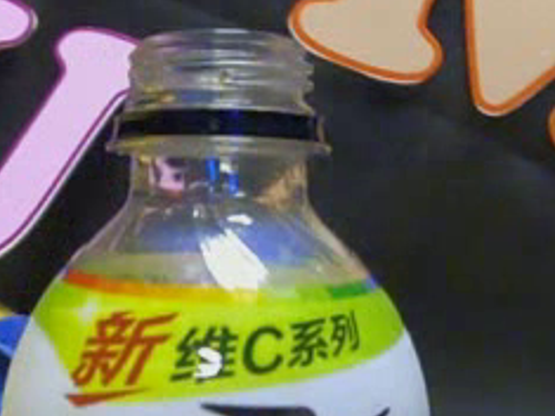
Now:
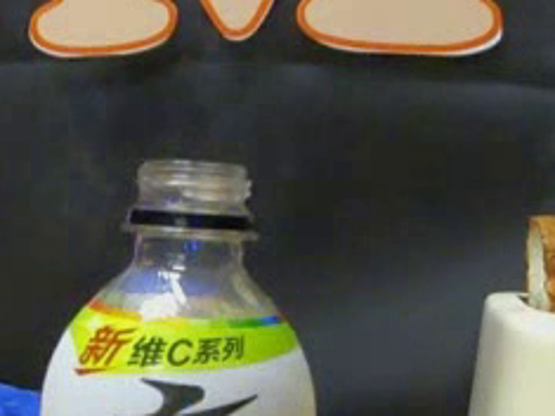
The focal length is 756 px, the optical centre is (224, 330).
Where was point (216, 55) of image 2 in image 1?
[457, 117]
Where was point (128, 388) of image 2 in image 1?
moved
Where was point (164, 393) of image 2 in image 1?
moved
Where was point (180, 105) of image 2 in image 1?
[397, 146]
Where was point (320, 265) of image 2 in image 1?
[456, 350]
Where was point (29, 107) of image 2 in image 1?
hidden
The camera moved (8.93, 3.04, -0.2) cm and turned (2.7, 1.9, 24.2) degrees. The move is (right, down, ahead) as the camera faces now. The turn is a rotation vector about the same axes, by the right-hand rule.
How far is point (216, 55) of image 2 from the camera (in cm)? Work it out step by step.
Match in image 1: (457, 117)
Lens distortion: too large to triangulate
Depth by eye ≈ 59.8 cm
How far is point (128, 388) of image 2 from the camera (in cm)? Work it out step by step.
Match in image 1: it moved, so can't triangulate
Depth by eye ≈ 14.9 cm
